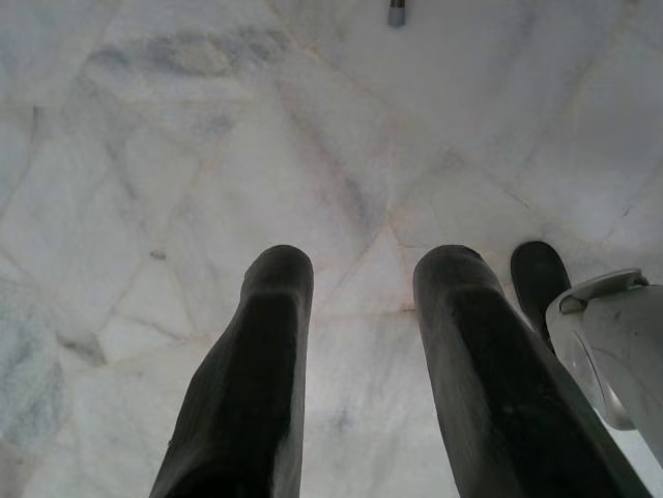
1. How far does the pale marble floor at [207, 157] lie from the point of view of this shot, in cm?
about 70 centimeters
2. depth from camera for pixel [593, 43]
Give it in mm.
about 568 millimeters
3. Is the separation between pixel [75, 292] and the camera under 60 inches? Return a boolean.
true
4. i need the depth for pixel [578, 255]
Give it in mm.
about 581 millimeters
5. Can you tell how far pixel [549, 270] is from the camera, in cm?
about 56 centimeters
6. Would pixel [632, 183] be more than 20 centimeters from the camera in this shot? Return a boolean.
true
